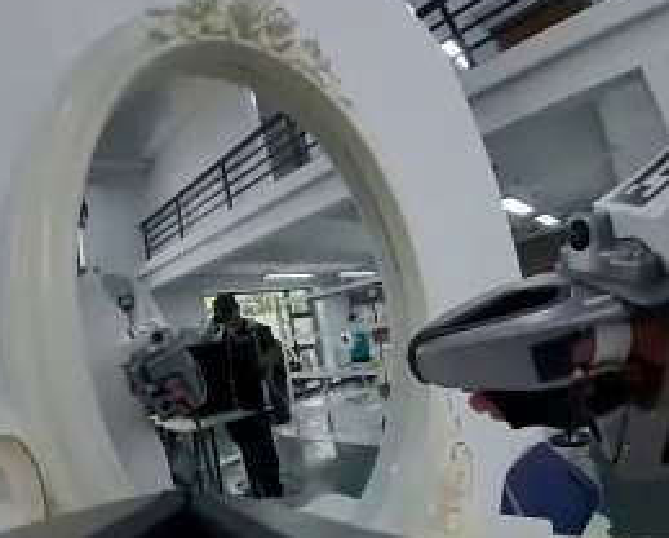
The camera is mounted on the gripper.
### Quick one: depth of the spot at pixel column 158, row 24? No need to be exact. Reply in plain English.
The depth is 0.31 m.

### What's the straight distance from the spot at pixel column 158, row 24 over to the spot at pixel column 523, row 254? No need to be exact. Reply in plain English.
It comes to 5.60 m.

### Tell me if the spot at pixel column 479, row 146 is nearer to the camera than 0.5 m.
No

### What's farther from the viewpoint: the spot at pixel column 461, row 223 or the spot at pixel column 280, row 21? Reply in plain English.
The farther one is the spot at pixel column 461, row 223.

### What distance separates the spot at pixel column 34, row 469 from the spot at pixel column 65, row 65? No need to be exact. Reply in plain English.
Around 0.30 m, point to point.

### Pick the nearer of the spot at pixel column 34, row 469 and the spot at pixel column 65, row 65. Reply in plain English.
Closer: the spot at pixel column 34, row 469

